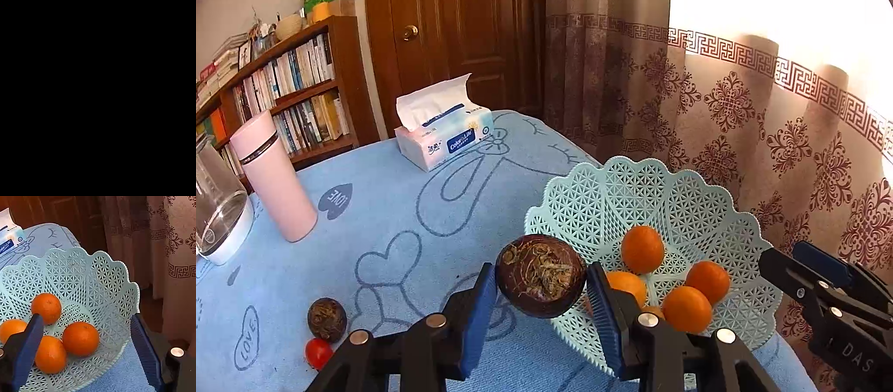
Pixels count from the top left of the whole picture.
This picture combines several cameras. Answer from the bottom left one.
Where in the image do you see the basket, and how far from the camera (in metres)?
(75, 266), 0.261 metres

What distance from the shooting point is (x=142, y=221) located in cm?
82.8

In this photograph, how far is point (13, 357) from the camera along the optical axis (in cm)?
7.5

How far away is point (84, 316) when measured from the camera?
23.5 centimetres

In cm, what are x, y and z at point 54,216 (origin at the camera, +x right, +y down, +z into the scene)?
(-31.0, -55.0, 118.9)

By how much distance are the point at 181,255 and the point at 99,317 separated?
1.453 feet

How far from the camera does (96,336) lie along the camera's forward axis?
0.18m

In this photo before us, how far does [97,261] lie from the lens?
0.24 meters

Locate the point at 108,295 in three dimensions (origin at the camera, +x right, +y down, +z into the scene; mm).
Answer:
(14, 2, 227)

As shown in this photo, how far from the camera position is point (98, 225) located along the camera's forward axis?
126.2cm

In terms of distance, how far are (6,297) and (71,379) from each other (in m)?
0.16

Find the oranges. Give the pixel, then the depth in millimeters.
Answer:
[80,338], 174 millimeters

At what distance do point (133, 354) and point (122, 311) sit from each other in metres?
0.05

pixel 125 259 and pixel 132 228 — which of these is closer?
pixel 132 228

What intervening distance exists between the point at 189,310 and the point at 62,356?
65.2cm

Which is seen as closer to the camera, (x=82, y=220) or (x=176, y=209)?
(x=176, y=209)

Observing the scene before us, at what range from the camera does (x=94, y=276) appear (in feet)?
0.81

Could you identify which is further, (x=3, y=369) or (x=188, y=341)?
(x=188, y=341)

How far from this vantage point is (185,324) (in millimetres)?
733
